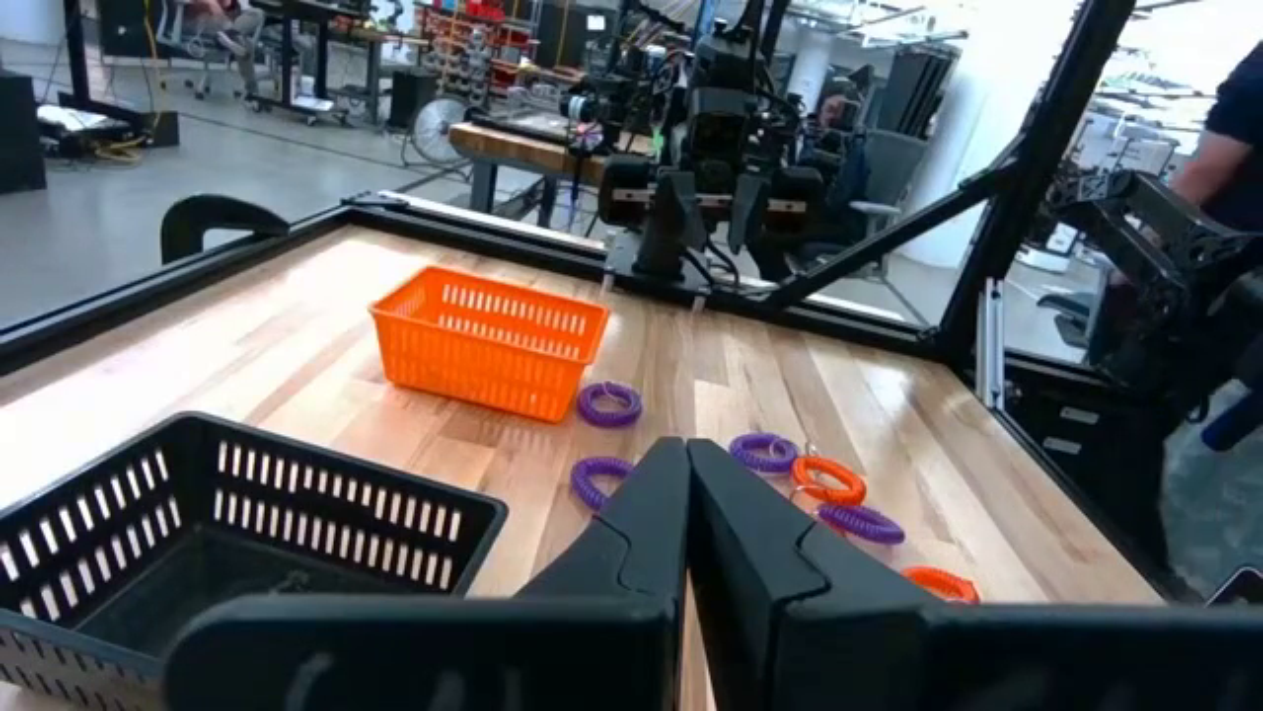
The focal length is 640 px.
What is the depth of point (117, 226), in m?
2.66
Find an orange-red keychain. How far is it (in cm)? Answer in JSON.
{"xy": [843, 496], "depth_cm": 41.5}
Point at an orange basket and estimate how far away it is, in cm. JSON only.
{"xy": [488, 342], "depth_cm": 41.8}
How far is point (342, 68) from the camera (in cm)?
426.7
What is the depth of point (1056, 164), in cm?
67.0
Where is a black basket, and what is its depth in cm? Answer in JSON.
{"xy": [222, 512], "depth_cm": 29.3}
